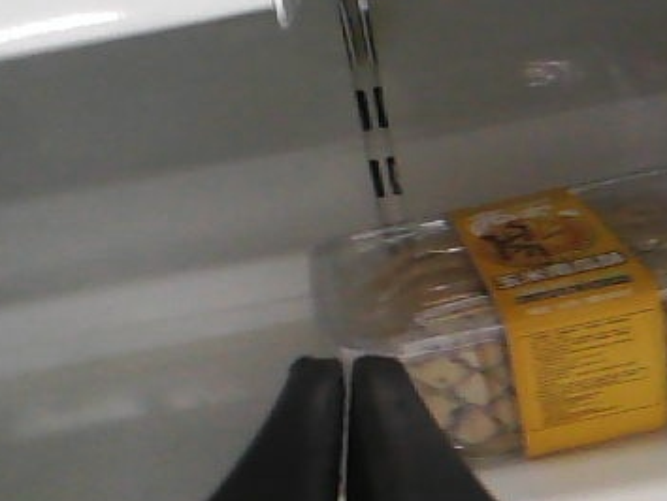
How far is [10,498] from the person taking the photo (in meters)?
0.553

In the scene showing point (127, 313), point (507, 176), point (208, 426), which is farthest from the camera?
point (127, 313)

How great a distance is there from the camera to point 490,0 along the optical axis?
0.584 metres

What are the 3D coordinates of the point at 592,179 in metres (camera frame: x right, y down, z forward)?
(0.176, -0.048, 0.631)

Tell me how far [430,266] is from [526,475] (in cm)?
11.7

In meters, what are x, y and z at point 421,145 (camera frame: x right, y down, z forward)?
(0.059, -0.071, 0.625)

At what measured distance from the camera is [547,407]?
18.01 inches

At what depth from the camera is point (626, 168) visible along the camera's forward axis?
0.627 meters

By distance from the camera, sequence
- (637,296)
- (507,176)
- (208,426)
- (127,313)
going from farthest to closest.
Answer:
(127,313), (507,176), (208,426), (637,296)

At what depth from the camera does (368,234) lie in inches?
22.53

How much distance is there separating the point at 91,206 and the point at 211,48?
0.470 ft

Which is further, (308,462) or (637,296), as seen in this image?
(637,296)

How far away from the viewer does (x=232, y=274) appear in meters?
0.671

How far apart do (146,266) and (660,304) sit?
0.370m

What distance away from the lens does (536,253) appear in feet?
1.575

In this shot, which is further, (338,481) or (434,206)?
(434,206)

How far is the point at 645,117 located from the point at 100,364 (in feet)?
1.370

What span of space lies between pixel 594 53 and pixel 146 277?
1.134ft

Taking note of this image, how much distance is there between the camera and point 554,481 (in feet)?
1.512

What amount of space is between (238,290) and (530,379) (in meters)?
0.283

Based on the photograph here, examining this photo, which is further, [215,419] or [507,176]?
[507,176]

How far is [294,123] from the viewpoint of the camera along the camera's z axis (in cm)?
62.2

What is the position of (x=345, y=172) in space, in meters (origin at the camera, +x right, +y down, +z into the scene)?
(0.008, -0.053, 0.635)
